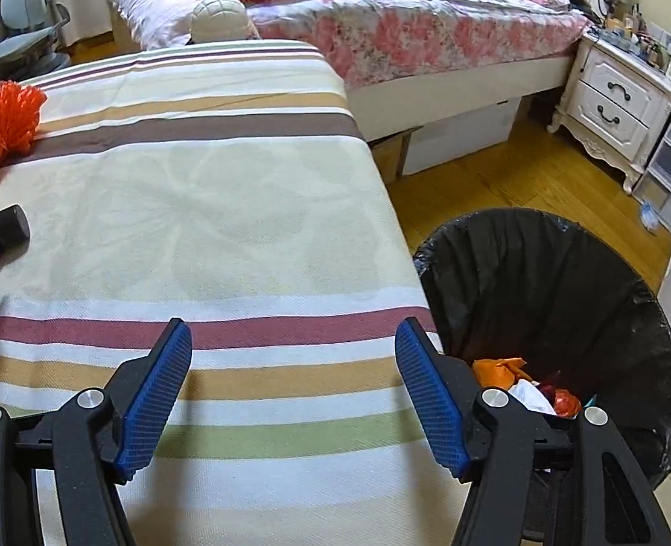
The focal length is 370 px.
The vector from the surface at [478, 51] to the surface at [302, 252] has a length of 101.1cm.
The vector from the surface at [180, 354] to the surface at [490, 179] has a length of 133.4cm.
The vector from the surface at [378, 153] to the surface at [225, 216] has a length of 90.3cm.
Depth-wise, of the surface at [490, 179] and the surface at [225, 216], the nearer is the surface at [225, 216].
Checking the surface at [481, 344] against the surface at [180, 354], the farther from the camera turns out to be the surface at [481, 344].
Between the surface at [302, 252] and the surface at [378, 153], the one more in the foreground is the surface at [302, 252].
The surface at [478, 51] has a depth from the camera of 85.5cm.
